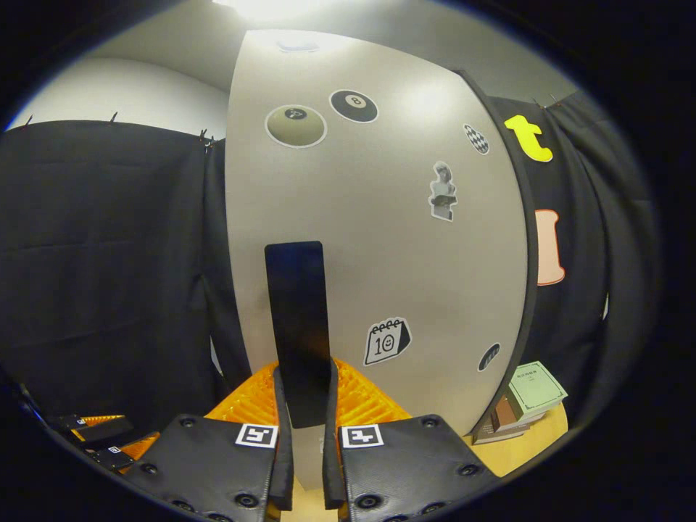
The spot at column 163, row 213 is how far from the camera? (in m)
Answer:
0.37 meters
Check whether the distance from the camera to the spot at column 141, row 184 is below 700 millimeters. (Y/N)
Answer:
Y
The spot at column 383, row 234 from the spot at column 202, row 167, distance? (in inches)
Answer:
20 inches
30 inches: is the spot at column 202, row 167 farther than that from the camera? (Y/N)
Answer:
N
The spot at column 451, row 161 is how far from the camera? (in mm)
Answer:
183 millimeters
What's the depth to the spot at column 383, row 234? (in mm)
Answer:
160 millimeters
